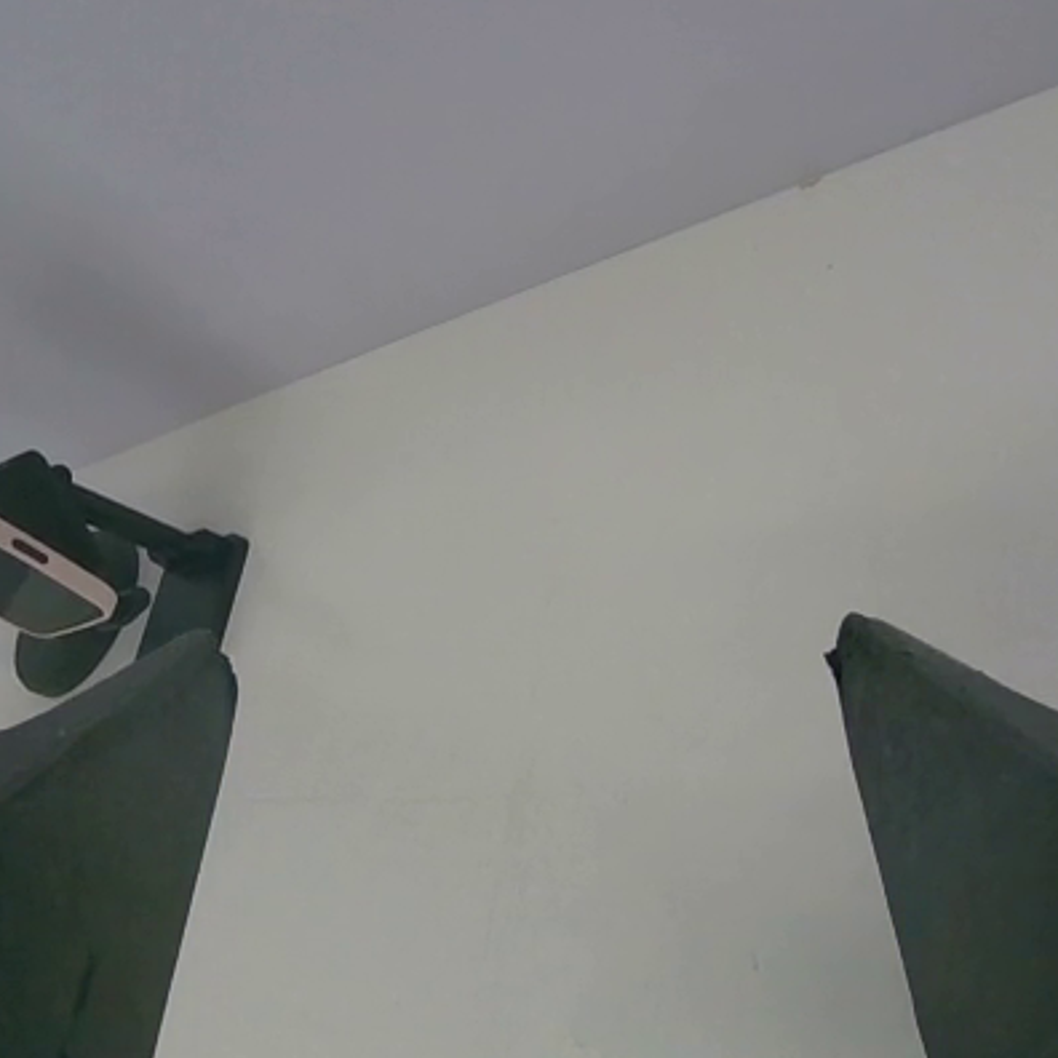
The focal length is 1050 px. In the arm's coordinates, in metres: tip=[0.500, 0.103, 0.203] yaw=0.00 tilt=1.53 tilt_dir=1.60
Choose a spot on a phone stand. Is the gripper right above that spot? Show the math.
Phone stand: pixel (36, 495)
Spot straight below the gripper: (981, 928)
Gap right in the image ~ -0.360 m
Gap up in the image ~ 0.238 m
Image right, in the arm's axes = (cos(yaw), sin(yaw)) = (cos(0.00), sin(0.00)) = (1.000, 0.000)
Image up, in the arm's axes = (-sin(yaw), cos(yaw)) = (0.000, 1.000)
Move = gap right * image right + gap up * image up = -0.360 * (1.000, 0.000) + 0.238 * (0.000, 1.000) = (-0.360, 0.238) m
Goal = tip + move = (0.500, 0.103) + (-0.360, 0.238) = (0.140, 0.341) m
Distance to move = sqrt((-0.360)**2 + 0.238**2) = 0.432 m
Lined up (within 0.02 m)? 0.432 >= 0.02, so no
